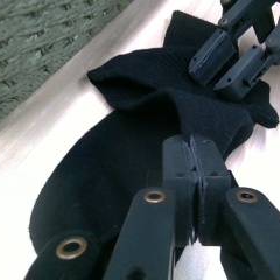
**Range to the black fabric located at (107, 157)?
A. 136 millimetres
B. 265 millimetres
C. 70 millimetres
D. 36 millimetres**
A.

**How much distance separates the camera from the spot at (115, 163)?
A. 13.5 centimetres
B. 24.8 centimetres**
A.

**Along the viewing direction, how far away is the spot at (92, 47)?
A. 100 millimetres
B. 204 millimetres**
B.

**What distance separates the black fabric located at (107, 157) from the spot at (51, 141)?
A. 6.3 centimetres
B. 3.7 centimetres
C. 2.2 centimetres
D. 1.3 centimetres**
B.

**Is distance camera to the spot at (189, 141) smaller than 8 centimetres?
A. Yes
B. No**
B.

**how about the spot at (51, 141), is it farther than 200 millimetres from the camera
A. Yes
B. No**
B.

